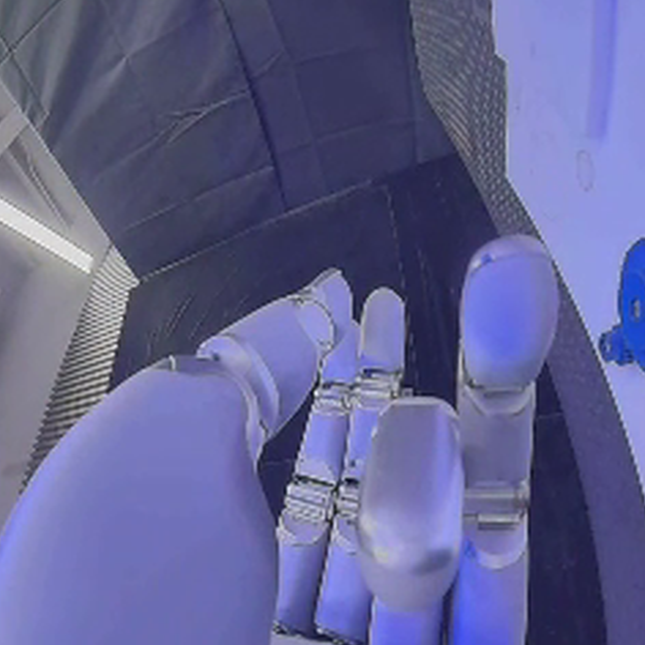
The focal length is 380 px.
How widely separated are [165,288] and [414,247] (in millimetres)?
905

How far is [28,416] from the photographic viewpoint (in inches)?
51.12

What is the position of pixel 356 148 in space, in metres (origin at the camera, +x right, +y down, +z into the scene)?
(0.126, -0.473, 1.251)

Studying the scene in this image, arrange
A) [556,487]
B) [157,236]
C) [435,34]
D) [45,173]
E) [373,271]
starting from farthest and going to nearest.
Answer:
[45,173], [157,236], [373,271], [556,487], [435,34]

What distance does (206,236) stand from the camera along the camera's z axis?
4.438ft

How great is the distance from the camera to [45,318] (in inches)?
60.66

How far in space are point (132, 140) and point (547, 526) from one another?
1.405 metres

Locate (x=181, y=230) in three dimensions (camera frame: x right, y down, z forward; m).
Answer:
(-0.512, -0.288, 1.317)

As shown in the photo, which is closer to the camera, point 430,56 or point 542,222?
point 542,222

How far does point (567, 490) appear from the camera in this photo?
0.662 metres

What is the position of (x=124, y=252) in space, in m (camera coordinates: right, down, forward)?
(-0.757, -0.245, 1.314)

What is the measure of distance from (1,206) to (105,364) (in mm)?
706

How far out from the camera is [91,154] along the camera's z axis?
1.067 meters

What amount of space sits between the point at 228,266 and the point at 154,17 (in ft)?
2.293

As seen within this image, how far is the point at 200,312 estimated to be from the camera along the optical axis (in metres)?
1.197

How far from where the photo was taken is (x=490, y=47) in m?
0.354

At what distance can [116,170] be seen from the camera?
1125 millimetres

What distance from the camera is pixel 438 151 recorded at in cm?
128.0

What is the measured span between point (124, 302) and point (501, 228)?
139.7cm

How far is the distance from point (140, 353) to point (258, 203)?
59.9cm

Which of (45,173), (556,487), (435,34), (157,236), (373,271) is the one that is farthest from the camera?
(45,173)

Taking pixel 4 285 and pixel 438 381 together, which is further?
pixel 4 285

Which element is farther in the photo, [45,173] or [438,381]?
[45,173]
